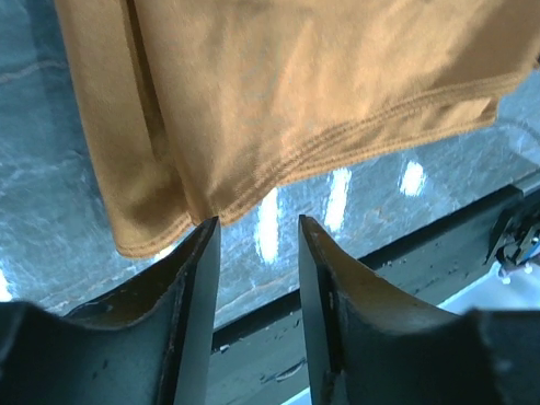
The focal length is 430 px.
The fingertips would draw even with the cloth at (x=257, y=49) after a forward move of 45 mm.
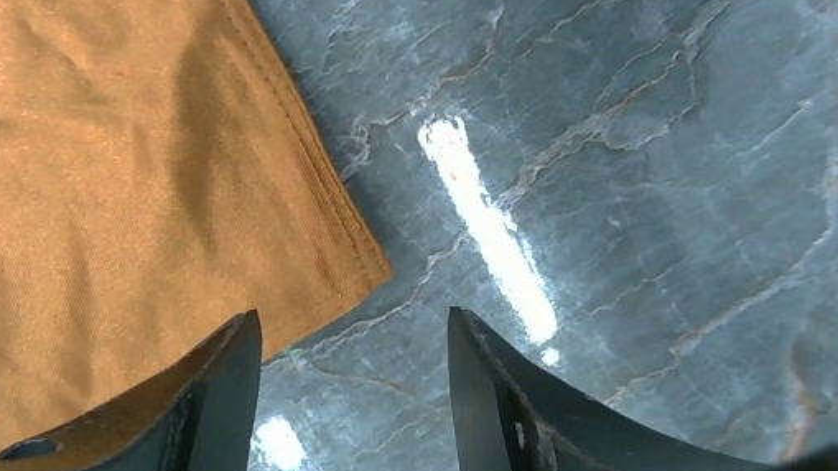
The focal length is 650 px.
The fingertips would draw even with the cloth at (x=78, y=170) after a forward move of 52 mm.
